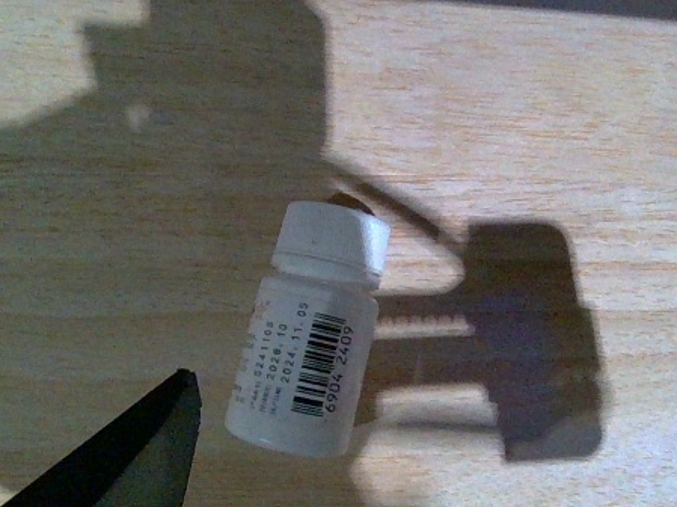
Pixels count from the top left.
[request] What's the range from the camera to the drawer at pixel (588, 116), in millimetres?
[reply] 160
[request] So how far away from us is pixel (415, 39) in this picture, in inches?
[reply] 6.4
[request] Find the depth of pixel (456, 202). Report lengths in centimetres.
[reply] 15.9
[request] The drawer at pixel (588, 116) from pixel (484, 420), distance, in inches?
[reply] 3.4
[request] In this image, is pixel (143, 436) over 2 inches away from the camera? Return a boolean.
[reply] True
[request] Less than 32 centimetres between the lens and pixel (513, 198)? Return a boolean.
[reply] True
